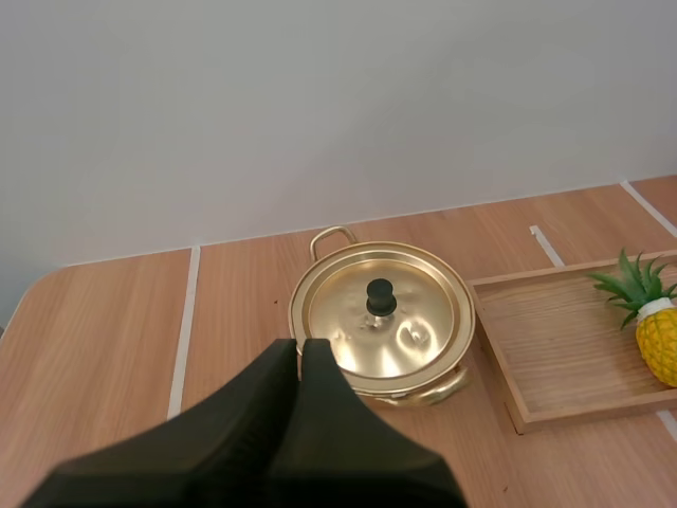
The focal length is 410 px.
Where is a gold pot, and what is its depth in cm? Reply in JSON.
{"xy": [383, 329], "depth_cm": 36.1}
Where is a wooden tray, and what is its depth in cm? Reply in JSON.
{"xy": [555, 350], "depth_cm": 40.7}
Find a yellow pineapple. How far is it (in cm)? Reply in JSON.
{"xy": [658, 331], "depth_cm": 36.1}
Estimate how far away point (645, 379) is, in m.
0.380
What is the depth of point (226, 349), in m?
0.447
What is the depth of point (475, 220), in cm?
55.8
